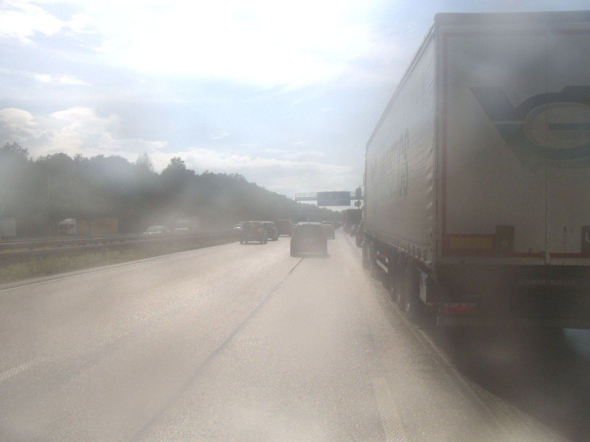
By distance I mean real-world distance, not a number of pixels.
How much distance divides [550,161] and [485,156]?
0.69 m

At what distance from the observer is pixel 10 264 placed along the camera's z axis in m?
16.4

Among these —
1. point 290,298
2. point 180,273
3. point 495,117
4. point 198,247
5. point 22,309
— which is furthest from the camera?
point 198,247

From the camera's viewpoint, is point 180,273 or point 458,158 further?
point 180,273

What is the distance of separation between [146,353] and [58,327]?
2.46 meters

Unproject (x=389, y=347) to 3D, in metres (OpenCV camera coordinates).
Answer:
(1.15, 1.47, 7.74)

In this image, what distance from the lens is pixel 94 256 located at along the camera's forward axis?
852 inches

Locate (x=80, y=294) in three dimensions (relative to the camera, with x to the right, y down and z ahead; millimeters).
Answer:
(-4442, 1459, 12864)

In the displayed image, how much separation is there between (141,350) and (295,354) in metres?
1.81

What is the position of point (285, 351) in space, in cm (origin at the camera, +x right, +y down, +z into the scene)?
(-12, 147, 742)

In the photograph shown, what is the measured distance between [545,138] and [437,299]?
2.10 m

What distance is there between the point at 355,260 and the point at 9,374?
12.5 m

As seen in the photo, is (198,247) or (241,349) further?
(198,247)

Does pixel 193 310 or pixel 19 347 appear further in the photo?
pixel 193 310

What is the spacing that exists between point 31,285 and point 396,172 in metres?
10.8

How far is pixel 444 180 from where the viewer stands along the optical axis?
7.42 m

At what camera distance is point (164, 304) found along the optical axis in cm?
1183

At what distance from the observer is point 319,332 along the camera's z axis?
909 centimetres

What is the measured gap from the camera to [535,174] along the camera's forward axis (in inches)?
282

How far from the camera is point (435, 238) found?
739 cm

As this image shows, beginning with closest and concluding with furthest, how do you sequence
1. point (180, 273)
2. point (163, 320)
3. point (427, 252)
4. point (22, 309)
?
point (427, 252) < point (163, 320) < point (22, 309) < point (180, 273)

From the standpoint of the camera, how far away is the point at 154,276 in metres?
17.6

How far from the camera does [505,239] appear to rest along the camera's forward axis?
713 cm
